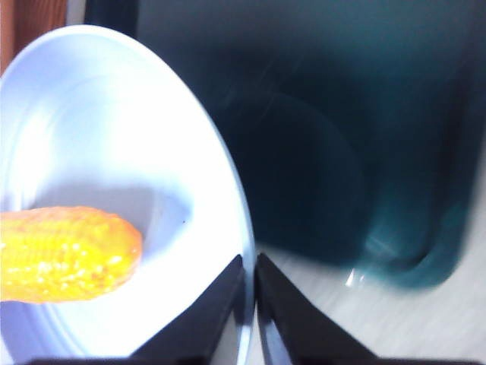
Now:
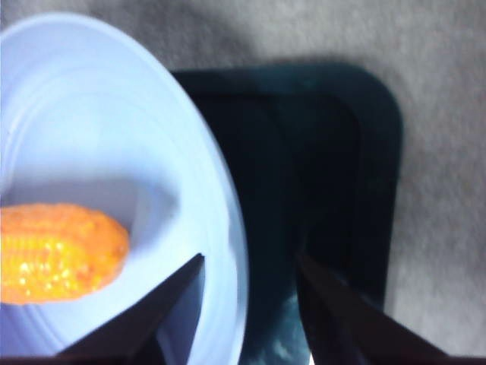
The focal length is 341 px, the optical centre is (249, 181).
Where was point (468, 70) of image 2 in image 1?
out of view
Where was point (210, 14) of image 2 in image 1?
out of view
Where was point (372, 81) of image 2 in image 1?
out of view
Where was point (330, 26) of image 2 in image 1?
out of view
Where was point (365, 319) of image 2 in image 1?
on the gripper
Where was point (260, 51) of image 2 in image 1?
out of view
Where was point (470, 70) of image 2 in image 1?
out of view
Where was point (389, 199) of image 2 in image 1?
out of view
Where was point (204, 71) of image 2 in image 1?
out of view
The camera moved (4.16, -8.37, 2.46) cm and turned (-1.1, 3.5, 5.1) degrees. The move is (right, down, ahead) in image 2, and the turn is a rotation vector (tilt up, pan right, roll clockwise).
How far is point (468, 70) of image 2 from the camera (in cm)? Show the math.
Same point in image 1: out of view, so can't triangulate
Depth ≈ 10.5 cm
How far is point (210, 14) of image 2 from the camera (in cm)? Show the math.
Same point in image 1: out of view, so can't triangulate
Depth ≈ 14.2 cm
